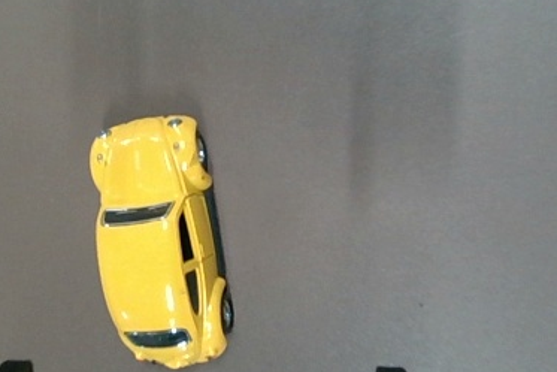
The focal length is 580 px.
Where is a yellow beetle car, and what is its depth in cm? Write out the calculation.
Position in the image: (156, 242)
Endpoints: (138, 118), (177, 367)
Size in the image = √((177 - 138)² + (367 - 118)²) = 252 px
Physical size ≈ 10.5 cm
Distance from the camera = focal length × physical size / size in the image = 580 × 10.5 / 252 = 24.2 cm
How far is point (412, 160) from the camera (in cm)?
23.3
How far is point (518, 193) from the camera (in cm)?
22.5
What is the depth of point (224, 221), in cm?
25.4
